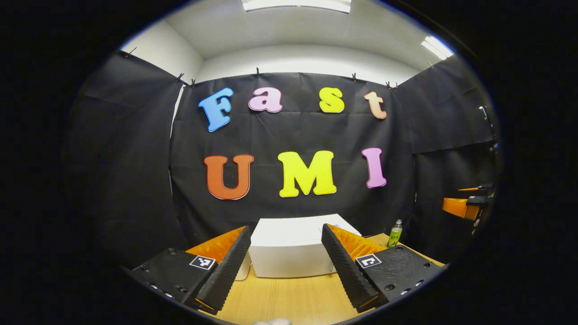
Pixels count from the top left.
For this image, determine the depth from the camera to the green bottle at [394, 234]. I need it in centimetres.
46.8 cm
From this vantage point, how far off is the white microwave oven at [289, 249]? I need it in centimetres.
37.7 cm
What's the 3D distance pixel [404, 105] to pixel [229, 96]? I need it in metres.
1.297 m
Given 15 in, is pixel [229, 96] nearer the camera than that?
nope
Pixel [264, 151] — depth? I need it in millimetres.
800 mm
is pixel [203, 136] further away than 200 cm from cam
nope
